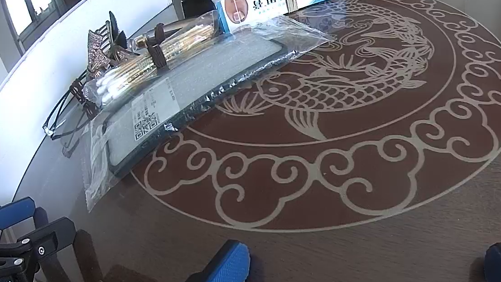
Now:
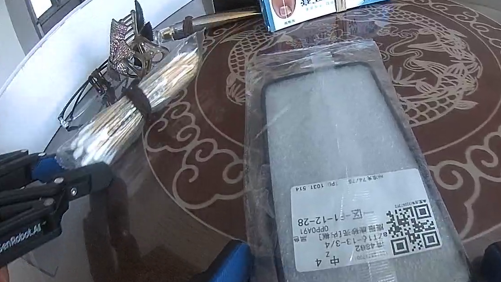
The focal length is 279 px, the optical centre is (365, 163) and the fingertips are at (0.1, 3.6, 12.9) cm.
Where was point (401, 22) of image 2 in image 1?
[357, 14]
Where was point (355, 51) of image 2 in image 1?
[308, 44]
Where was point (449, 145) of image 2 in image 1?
[394, 121]
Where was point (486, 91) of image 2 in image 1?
[435, 70]
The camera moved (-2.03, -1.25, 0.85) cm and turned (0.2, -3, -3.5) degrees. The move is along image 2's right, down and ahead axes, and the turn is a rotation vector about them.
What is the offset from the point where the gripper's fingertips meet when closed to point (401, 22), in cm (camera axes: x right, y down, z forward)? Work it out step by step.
Same point in image 1: (357, 14)
Lens distortion: too large to triangulate
Depth ≈ 24.2 cm
Right of the camera ≈ 3.4 cm
Down from the camera ≈ -13.6 cm
Offset = (right, down, depth) − fingertips = (3.4, -13.6, 24.2) − (0.1, 3.6, 12.9) = (3.3, -17.2, 11.3) cm
Between the fingers? no
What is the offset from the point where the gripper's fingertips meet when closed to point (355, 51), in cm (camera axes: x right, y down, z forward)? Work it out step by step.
Same point in image 1: (308, 44)
Lens distortion: too large to triangulate
Depth ≈ 19.7 cm
Right of the camera ≈ -0.7 cm
Down from the camera ≈ -8.4 cm
Offset = (right, down, depth) − fingertips = (-0.7, -8.4, 19.7) − (0.1, 3.6, 12.9) = (-0.8, -12.0, 6.8) cm
Between the fingers? no
